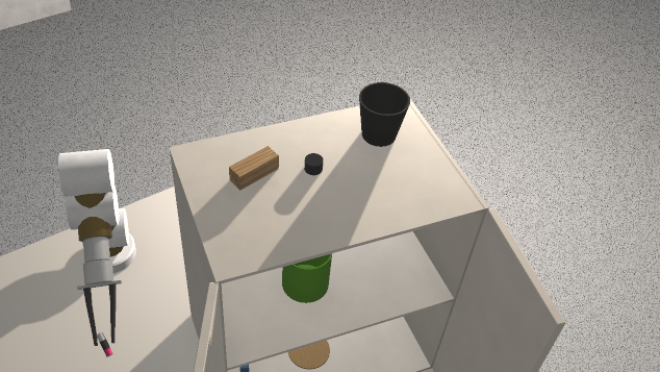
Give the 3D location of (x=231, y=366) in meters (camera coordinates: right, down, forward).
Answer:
(-0.172, 0.315, 1.233)

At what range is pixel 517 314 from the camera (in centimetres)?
114.1

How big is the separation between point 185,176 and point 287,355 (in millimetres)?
553

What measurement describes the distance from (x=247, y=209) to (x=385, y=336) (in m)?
0.606

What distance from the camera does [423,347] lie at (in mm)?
1570

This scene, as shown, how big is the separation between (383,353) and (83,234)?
2.278ft

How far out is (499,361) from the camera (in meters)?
1.235

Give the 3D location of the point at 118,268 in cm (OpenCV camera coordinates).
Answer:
(-50.2, 19.5, 166.0)

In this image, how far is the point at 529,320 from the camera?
43.67 inches

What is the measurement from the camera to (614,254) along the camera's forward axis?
8.855 feet

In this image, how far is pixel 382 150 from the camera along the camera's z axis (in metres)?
1.257

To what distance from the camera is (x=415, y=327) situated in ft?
5.192

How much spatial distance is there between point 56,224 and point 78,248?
3.219ft

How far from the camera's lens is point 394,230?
1131 millimetres

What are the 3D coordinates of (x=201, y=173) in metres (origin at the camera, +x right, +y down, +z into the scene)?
(-0.217, -0.021, 1.188)

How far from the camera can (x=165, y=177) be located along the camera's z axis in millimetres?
2808

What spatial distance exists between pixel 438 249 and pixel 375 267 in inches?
5.07
